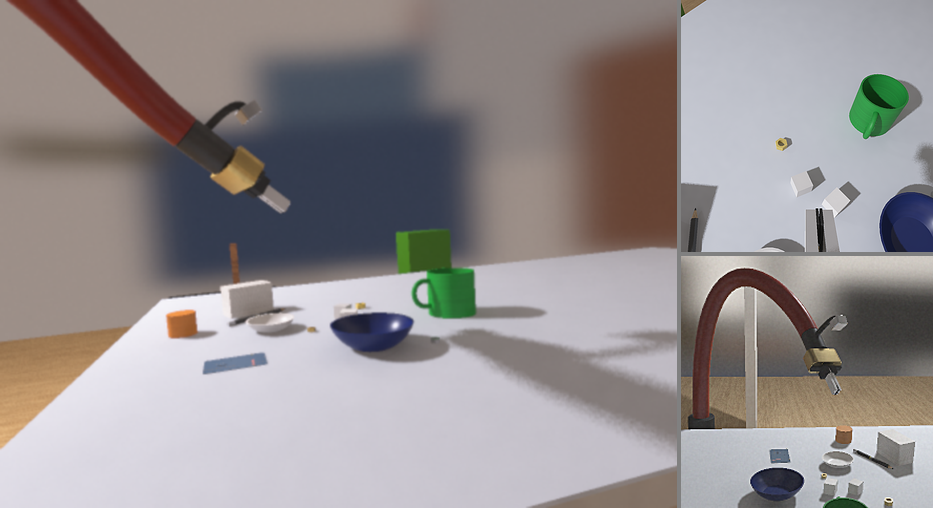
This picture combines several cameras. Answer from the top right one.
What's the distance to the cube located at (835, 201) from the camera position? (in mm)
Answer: 352
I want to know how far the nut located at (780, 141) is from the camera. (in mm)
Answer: 428
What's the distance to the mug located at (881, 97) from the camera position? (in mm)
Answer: 486
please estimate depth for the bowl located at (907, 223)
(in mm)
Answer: 368
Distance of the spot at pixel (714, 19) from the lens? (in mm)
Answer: 627
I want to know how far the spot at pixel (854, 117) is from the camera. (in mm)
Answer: 458
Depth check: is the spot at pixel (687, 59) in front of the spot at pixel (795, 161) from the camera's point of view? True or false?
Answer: False.
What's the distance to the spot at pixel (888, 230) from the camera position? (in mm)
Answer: 355
